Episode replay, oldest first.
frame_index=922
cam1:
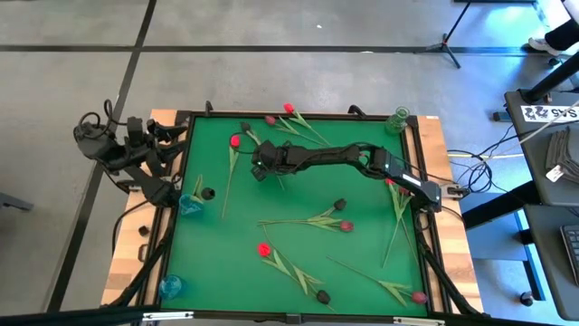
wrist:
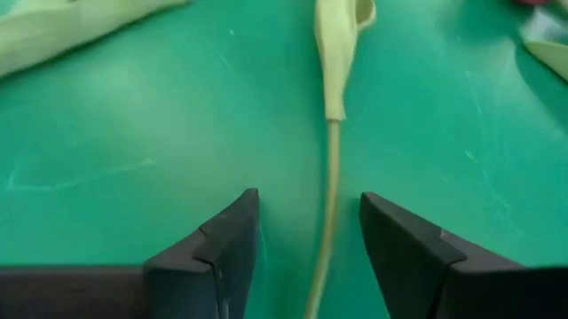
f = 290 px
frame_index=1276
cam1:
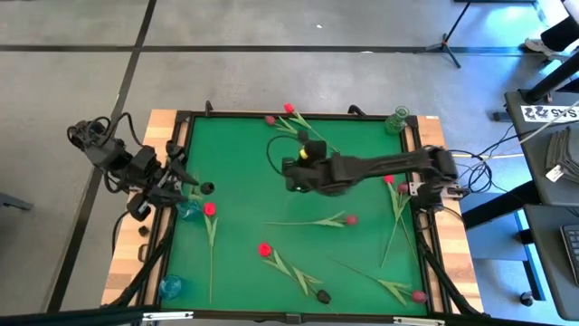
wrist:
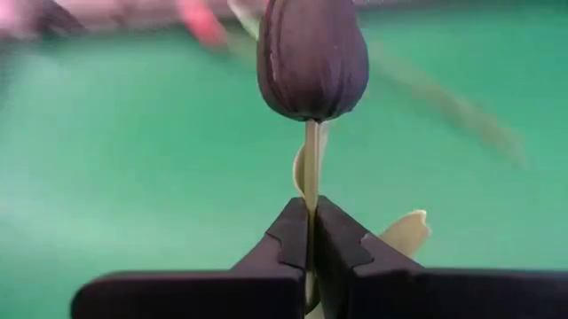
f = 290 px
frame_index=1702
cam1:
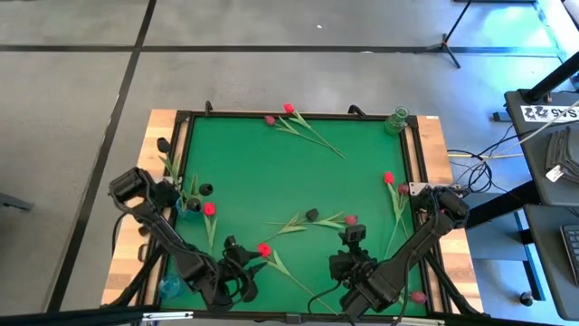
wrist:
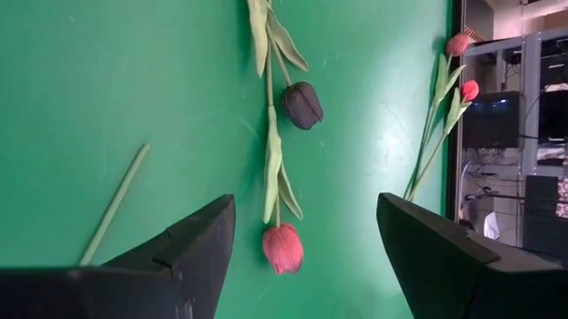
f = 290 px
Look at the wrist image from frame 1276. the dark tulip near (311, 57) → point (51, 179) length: 362 millimetres.
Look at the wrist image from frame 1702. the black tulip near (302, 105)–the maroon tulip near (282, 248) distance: 136 millimetres.
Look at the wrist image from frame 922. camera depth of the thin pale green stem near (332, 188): 104 millimetres.
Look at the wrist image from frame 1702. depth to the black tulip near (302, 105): 276 millimetres.
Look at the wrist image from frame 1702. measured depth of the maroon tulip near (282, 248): 269 millimetres.
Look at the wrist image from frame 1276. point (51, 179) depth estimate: 321 millimetres.
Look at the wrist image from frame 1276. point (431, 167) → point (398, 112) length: 60 millimetres.
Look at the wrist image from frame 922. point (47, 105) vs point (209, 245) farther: Point (47, 105).
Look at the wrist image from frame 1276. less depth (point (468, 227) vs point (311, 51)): Point (311, 51).
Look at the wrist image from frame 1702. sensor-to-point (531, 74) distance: 2439 millimetres.
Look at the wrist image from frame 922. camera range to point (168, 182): 103 millimetres.
